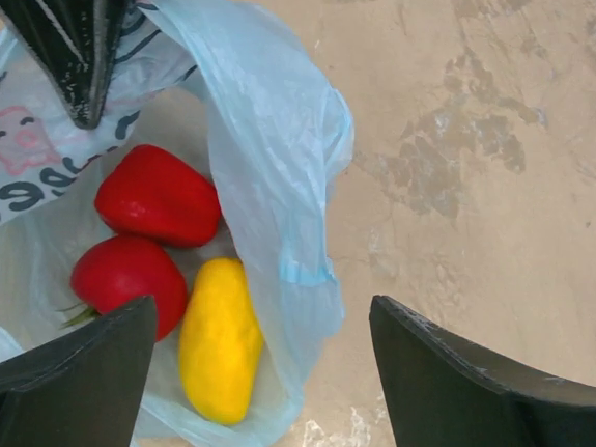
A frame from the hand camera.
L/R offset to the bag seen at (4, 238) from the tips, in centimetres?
left 21.4

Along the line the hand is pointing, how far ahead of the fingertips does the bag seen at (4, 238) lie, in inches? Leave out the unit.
6.6

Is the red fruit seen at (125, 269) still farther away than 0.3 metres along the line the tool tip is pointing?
No.

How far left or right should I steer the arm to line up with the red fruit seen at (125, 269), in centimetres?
left 9.2

